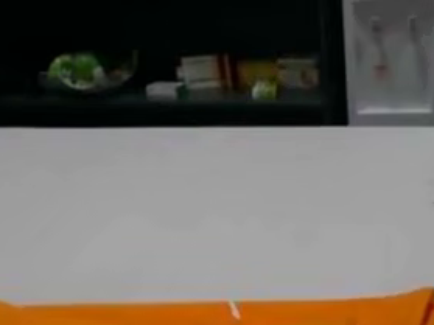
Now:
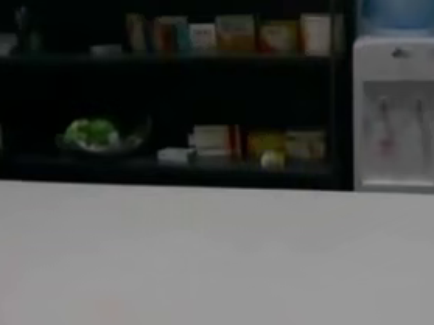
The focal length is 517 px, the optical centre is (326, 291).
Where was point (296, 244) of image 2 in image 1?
[270, 185]
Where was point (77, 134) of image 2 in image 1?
[60, 71]
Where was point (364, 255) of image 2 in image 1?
[338, 195]
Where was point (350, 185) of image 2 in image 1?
[344, 116]
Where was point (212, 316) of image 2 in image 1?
[182, 263]
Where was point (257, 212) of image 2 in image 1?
[233, 152]
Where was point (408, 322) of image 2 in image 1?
[375, 263]
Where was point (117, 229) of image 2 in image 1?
[91, 175]
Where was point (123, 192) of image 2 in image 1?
[99, 135]
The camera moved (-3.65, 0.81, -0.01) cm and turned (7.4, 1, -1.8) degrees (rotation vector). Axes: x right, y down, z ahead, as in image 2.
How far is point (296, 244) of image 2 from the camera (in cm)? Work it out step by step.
Match in image 1: (270, 185)
Lens distortion: small
Corrected for the turn = (270, 185) rotated by (-7.4, -1, 1.8) degrees = (264, 251)
Parallax in x = 264 - 296 = -32 px
Pixels from centre = 264 - 326 = -62 px
Depth = (focal length · move right - pixels from centre · move ahead) / parallax = (517 · (-3.65) - (-62) · (-0.01)) / (-32) = (-1887.05 - 0.62) / (-32) = -1887.67 / (-32) = 59.0 cm
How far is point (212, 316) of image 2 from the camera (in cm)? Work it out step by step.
Match in image 1: (182, 263)
Lens distortion: small
Corrected for the turn = (182, 263) rotated by (-7.4, -1, 1.8) degrees = (172, 325)
Parallax in x = 172 - 212 = -40 px
Pixels from centre = 172 - 326 = -154 px
Depth = (focal length · move right - pixels from centre · move ahead) / parallax = (517 · (-3.65) - (-154) · (-0.01)) / (-40) = (-1887.05 - 1.54) / (-40) = -1888.59 / (-40) = 47.2 cm
